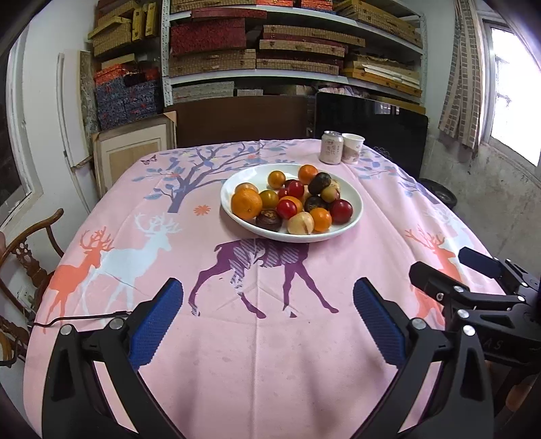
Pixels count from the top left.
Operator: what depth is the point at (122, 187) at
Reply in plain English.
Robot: The range from the camera to the point at (122, 187) is 45.0 cm.
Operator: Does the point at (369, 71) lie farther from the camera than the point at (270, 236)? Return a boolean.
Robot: True
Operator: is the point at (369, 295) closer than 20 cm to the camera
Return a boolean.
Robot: True
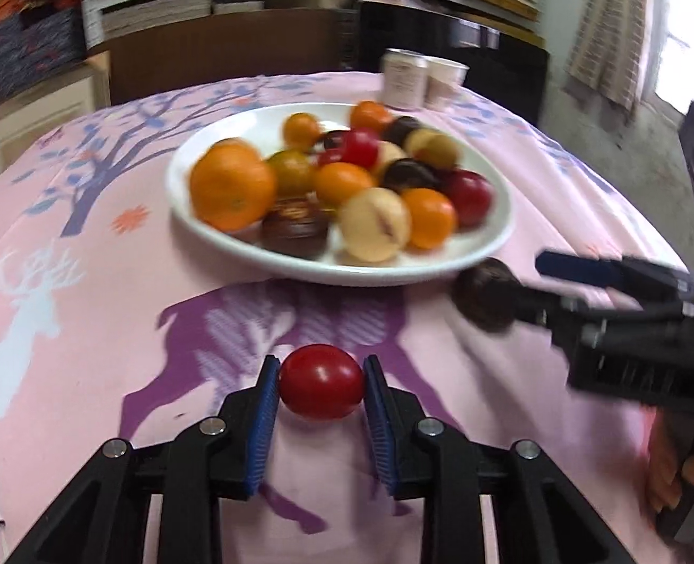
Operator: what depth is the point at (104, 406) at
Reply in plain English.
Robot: The range from the camera to the point at (104, 406) is 11.7 cm.
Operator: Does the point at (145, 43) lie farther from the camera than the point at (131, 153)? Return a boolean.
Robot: True
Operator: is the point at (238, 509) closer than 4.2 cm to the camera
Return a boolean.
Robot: False
